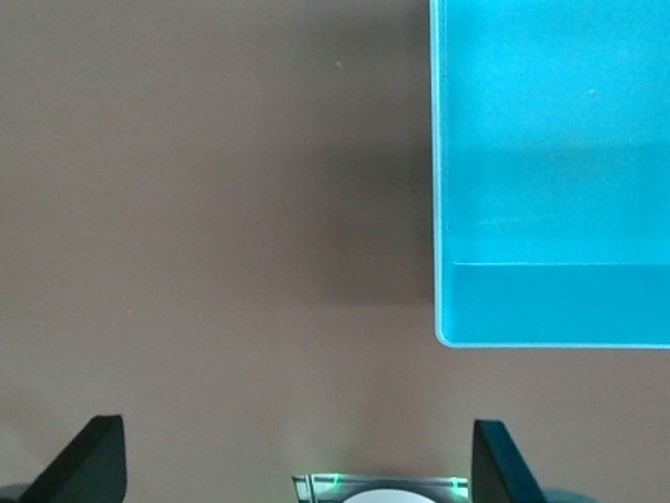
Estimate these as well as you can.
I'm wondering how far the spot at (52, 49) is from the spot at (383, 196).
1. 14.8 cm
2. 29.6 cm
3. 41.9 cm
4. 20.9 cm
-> 2
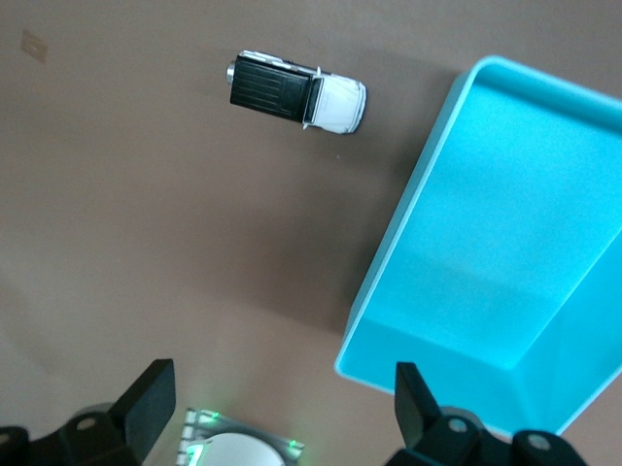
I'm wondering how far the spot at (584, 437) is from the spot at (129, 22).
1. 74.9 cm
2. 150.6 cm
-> 1
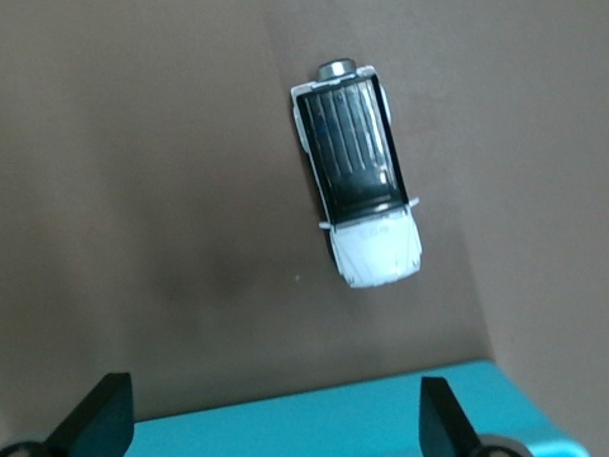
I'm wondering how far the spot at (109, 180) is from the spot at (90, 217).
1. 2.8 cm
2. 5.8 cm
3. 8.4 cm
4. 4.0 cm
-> 1
